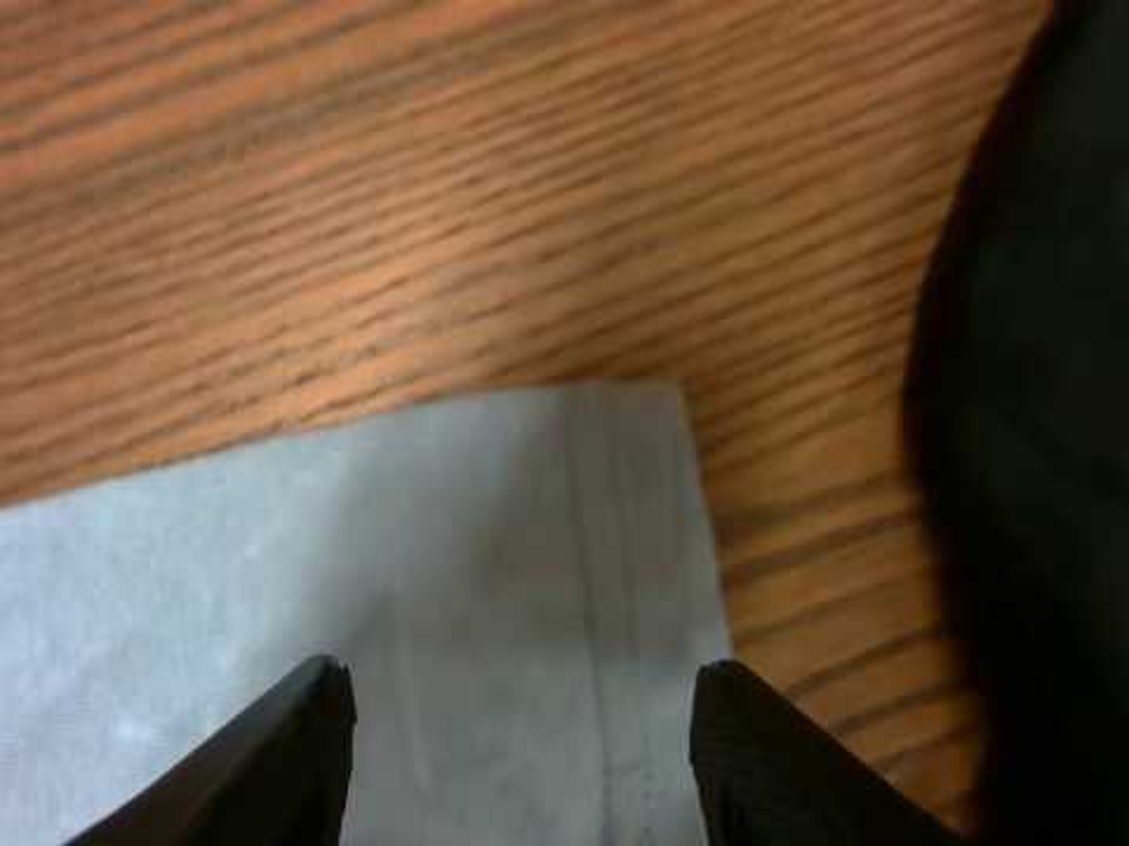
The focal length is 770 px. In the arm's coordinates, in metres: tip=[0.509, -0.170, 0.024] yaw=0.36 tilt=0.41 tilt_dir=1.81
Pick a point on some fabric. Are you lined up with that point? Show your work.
Fabric: at (457, 541)
Spot straight below the gripper: (511, 636)
Offset right in the picture ~ -0.008 m
Offset up in the picture ~ 0.015 m
Picture right, in the arm's axes = (cos(yaw), sin(yaw)) = (cos(0.36), sin(0.36)) = (0.936, 0.352)
Picture up, in the arm's axes = (-sin(yaw), cos(yaw)) = (-0.352, 0.936)
Move = offset right * picture right + offset up * picture up = -0.008 * (0.936, 0.352) + 0.015 * (-0.352, 0.936) = (-0.013, 0.011) m
Target = tip + move = (0.509, -0.170) + (-0.013, 0.011) = (0.496, -0.159) m
Distance to move = sqrt((-0.013)**2 + 0.011**2) = 0.017 m
Lined up (within 0.02 m)? 0.017 < 0.02, so yes
